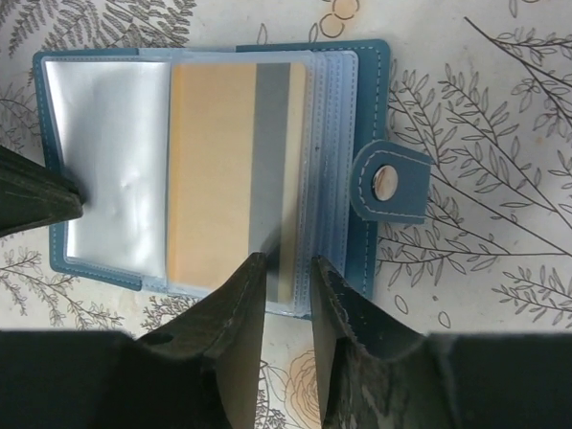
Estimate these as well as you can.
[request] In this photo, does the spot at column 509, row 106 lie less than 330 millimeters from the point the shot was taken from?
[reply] yes
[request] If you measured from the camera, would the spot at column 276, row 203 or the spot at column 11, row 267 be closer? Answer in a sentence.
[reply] The nearer to the camera, of the spot at column 276, row 203 and the spot at column 11, row 267, is the spot at column 276, row 203.
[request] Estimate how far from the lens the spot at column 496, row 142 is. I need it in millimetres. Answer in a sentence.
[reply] Seen from the camera, the spot at column 496, row 142 lies at a depth of 134 millimeters.
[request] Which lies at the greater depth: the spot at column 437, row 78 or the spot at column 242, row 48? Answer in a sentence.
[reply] Between the spot at column 437, row 78 and the spot at column 242, row 48, the more distant from the lens is the spot at column 242, row 48.
